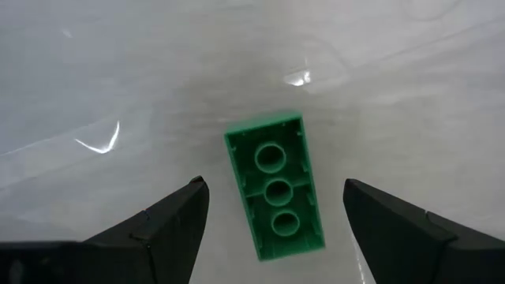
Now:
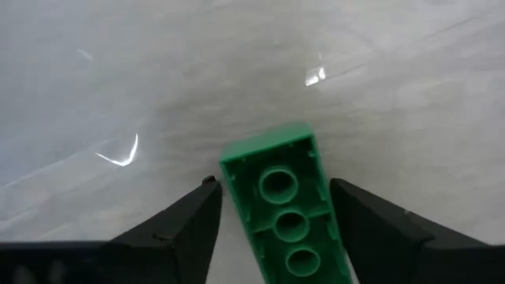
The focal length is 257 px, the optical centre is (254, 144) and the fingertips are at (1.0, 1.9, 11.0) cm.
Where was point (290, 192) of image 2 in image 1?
[279, 164]
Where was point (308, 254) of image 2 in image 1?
[290, 217]
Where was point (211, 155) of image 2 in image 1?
[212, 135]
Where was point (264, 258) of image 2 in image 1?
[254, 218]
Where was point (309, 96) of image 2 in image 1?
[295, 94]
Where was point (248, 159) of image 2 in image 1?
[247, 134]
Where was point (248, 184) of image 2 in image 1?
[245, 155]
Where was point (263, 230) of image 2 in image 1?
[255, 195]
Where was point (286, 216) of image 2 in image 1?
[275, 184]
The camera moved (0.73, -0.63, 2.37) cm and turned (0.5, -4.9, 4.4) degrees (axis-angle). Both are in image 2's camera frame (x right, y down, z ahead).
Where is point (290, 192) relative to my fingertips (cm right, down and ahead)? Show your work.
Same point in image 1: (279, 164)
Lens distortion: small
With the camera's turn undone = (279, 164) rotated by (-0.5, 4.9, -4.4) degrees = (303, 164)
Disparity in y = 164 - 192 = -28 px
Pixels from centre = 164 - 144 = 20 px
Depth = (focal length × move down - pixels from centre × move ahead) / disparity = (257 × (-0.63) - 20 × 2.37) / (-28) = (-161.91 - 47.4) / (-28) = -209.31 / (-28) = 7.5 cm
Right of the camera = (x - centre x) × depth / focal length = (290 - 254) × 7.5 / 257 = 1.1 cm
Down from the camera = (y - centre y) × depth / focal length = (192 - 144) × 7.5 / 257 = 1.4 cm
Offset = (right, down, depth) - fingertips = (1.1, 1.4, 7.5) - (1.0, 1.9, 11.0) = (0.1, -0.5, -3.5) cm
Is that point where the fingertips would close? maybe
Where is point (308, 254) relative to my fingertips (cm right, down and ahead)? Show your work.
Same point in image 1: (290, 217)
Lens distortion: small
With the camera's turn undone = (290, 217) rotated by (-0.5, 4.9, -4.4) degrees = (319, 217)
Disparity in y = 217 - 254 = -37 px
Pixels from centre = 217 - 144 = 73 px
Depth = (focal length × move down - pixels from centre × move ahead) / disparity = (257 × (-0.63) - 73 × 2.37) / (-37) = (-161.91 - 173.01) / (-37) = -334.92 / (-37) = 9.1 cm
Right of the camera = (x - centre x) × depth / focal length = (308 - 254) × 9.1 / 257 = 1.9 cm
Down from the camera = (y - centre y) × depth / focal length = (254 - 144) × 9.1 / 257 = 3.9 cm
Offset = (right, down, depth) - fingertips = (1.9, 3.9, 9.1) - (1.0, 1.9, 11.0) = (0.9, 2.0, -1.9) cm
Is that point where the fingertips would close? maybe
